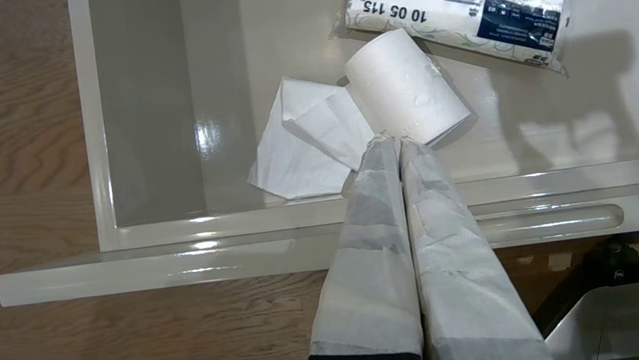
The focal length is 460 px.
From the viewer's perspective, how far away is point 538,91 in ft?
1.372

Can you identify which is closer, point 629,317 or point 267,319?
point 629,317

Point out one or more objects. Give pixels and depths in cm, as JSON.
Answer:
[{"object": "cabinet drawer", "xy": [87, 94], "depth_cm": 31.9}, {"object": "paper roll", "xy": [407, 94], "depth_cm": 38.7}]

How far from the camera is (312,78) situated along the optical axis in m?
0.451

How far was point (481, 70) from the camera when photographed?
0.427 metres

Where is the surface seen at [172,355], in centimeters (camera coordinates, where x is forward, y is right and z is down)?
(90.0, -28.1, 33.9)

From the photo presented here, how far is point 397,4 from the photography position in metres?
0.395

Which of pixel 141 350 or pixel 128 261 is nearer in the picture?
pixel 128 261

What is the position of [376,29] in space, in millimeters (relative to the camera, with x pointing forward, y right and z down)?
(421, 54, -140)

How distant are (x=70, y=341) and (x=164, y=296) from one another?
219 mm

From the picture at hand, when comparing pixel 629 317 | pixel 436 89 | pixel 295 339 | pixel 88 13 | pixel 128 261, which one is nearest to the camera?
pixel 128 261

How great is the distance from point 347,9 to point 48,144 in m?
0.786

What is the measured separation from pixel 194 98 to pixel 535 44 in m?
0.326

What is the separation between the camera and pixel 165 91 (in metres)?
0.411

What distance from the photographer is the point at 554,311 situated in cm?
57.2

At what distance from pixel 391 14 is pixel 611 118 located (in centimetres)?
22.9

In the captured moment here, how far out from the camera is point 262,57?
45.9 centimetres

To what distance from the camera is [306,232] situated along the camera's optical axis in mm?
263
